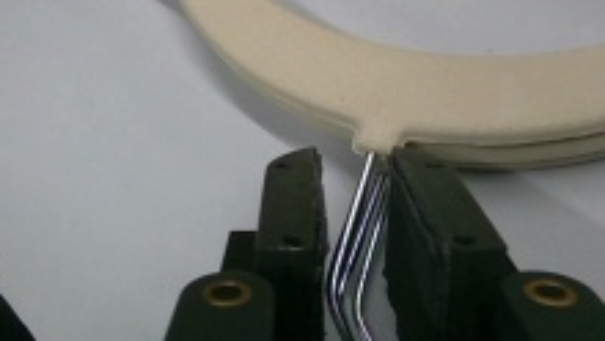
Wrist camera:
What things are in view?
There are curved beige pieces with bent metal rods, and two dark gripper jaws, above a pale grey surface.
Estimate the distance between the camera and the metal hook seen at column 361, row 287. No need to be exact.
9 cm
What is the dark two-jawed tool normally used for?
It is used for gripping and holding objects.
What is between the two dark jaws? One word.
Rods
